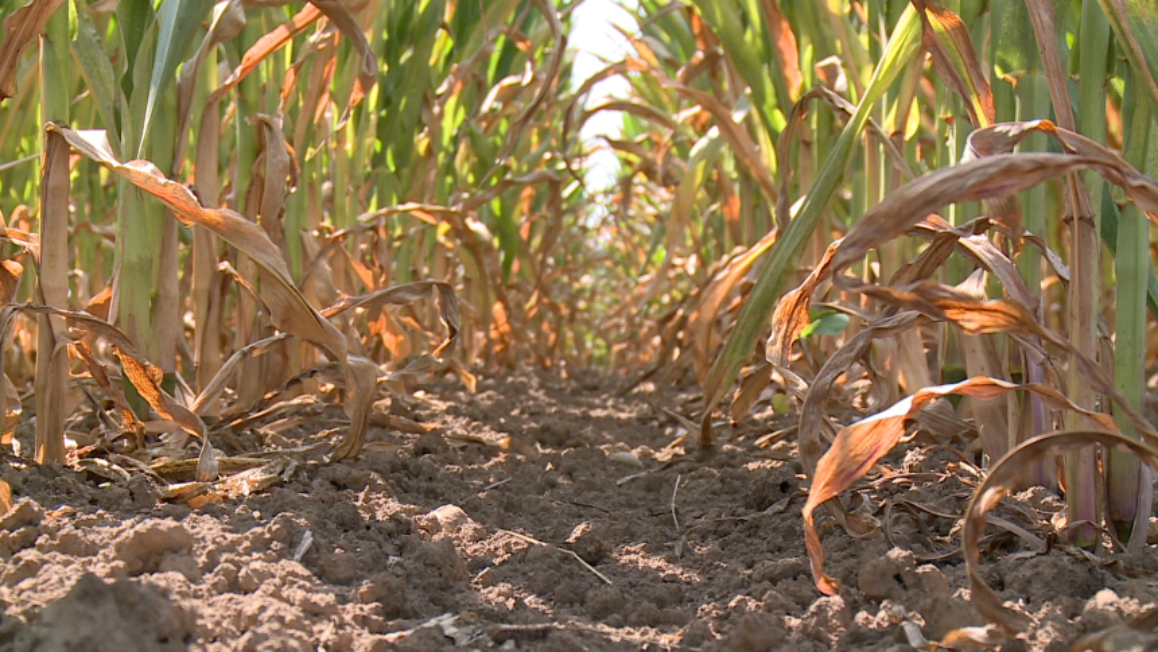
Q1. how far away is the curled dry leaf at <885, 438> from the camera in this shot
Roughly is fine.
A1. Looks like 0.75m.

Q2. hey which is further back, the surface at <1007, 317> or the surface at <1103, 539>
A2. I think the surface at <1103, 539>.

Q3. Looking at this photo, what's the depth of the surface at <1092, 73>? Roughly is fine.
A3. 0.86m, roughly.

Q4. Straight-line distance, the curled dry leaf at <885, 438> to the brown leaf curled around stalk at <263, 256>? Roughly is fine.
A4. About 0.49m, straight-line.

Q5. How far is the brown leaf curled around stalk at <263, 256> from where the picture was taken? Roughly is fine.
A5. Looks like 0.91m.

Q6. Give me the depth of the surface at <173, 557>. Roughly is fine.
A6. About 0.78m from the camera.

